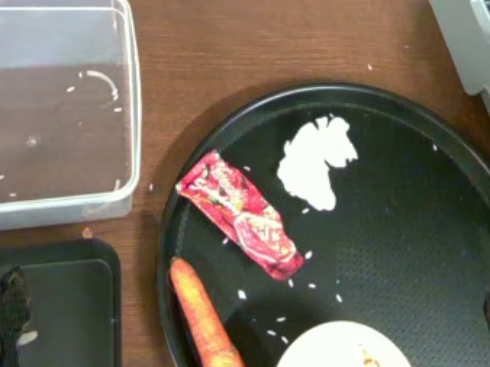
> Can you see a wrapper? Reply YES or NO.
YES
